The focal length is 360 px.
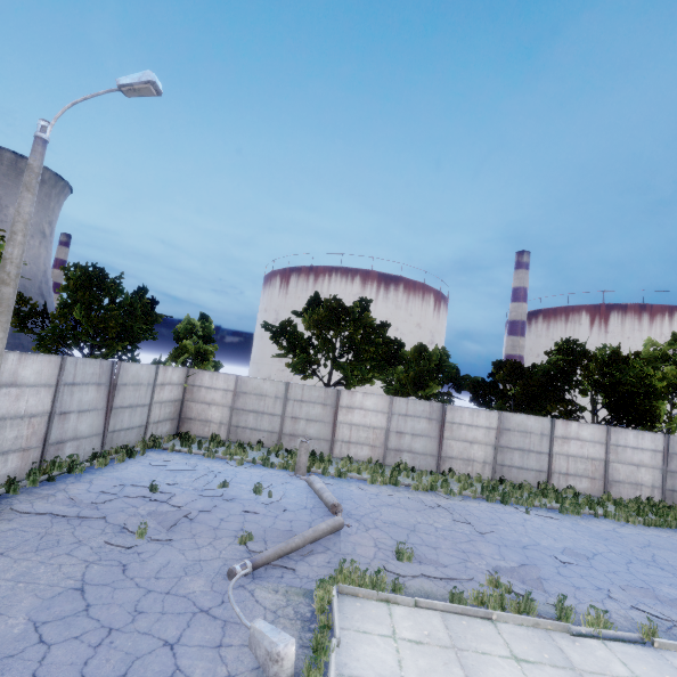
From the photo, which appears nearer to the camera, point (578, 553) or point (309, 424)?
point (578, 553)

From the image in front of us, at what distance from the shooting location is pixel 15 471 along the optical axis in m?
10.3

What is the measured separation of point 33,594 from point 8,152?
354 ft

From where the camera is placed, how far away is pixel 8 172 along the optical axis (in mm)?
79075

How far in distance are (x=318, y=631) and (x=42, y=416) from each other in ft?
33.9

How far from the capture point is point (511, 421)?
65.0 feet

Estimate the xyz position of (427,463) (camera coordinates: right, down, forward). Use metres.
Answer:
(4.81, 6.77, 19.66)

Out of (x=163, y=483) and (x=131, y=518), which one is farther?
(x=163, y=483)

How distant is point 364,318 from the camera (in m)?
21.0

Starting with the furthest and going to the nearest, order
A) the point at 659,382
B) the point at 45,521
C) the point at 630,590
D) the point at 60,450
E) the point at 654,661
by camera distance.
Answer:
the point at 659,382
the point at 60,450
the point at 630,590
the point at 45,521
the point at 654,661

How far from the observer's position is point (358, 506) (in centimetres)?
1248

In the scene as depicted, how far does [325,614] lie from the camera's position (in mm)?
6161

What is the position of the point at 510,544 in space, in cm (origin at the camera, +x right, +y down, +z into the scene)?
(518, 624, 1104)

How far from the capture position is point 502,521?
13083mm

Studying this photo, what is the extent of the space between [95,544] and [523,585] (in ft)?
31.9

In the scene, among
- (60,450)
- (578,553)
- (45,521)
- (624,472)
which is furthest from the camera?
(624,472)

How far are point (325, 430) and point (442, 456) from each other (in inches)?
255

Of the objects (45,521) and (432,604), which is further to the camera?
(45,521)

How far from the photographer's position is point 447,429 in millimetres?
19713

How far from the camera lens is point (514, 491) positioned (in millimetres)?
17147

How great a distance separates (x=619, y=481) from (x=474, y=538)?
13497mm

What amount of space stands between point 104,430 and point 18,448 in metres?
3.77

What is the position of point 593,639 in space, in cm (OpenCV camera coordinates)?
(479, 569, 688)
